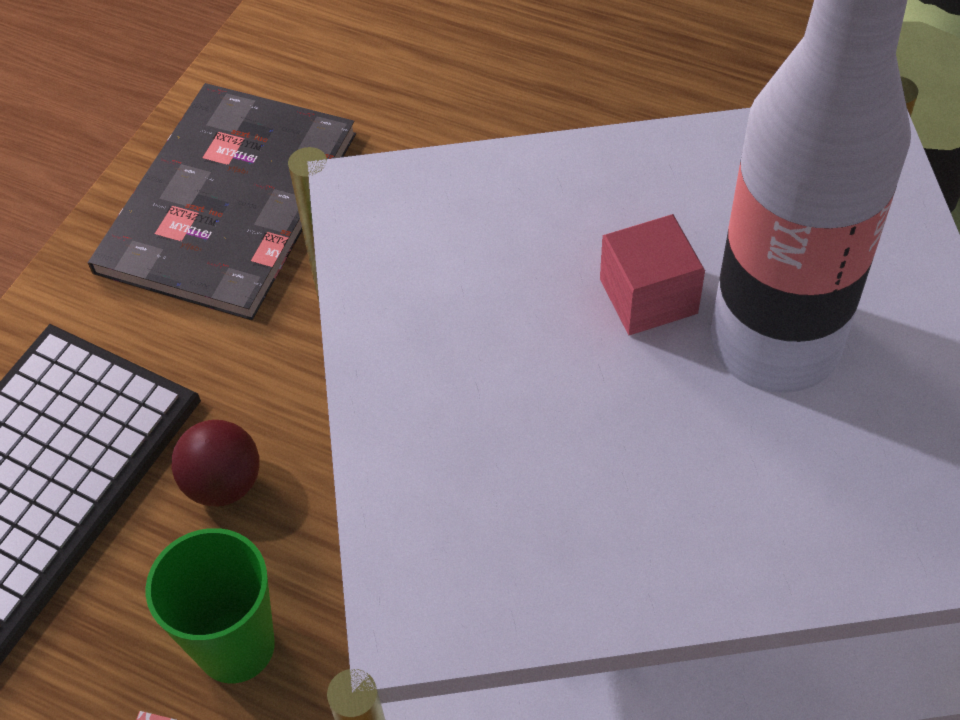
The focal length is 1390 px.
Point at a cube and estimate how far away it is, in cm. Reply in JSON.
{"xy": [651, 274], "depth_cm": 61.4}
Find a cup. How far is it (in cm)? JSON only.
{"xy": [214, 600], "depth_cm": 86.3}
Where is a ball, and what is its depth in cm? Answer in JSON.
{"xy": [215, 463], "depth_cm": 88.4}
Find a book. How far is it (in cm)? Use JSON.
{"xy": [219, 202], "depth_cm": 105.4}
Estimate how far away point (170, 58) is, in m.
2.116
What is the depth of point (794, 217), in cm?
52.3
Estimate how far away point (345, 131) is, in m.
1.090
